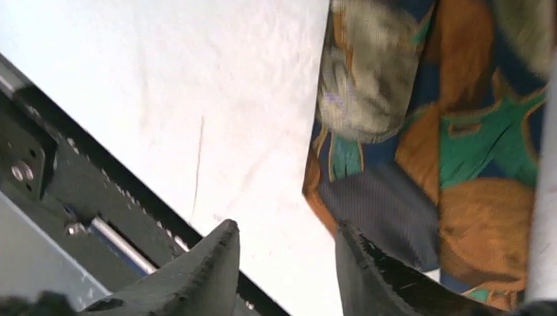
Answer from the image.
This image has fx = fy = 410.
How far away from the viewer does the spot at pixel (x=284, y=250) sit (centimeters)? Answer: Approx. 21.9 cm.
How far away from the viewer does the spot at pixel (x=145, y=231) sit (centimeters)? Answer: Approx. 27.1 cm.
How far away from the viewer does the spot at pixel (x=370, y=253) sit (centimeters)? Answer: Approx. 10.5 cm.
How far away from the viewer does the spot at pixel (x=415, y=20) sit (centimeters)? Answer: Approx. 13.4 cm.
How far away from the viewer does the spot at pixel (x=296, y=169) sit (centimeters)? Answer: Approx. 19.0 cm.
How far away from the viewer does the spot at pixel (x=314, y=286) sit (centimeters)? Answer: Approx. 22.1 cm.
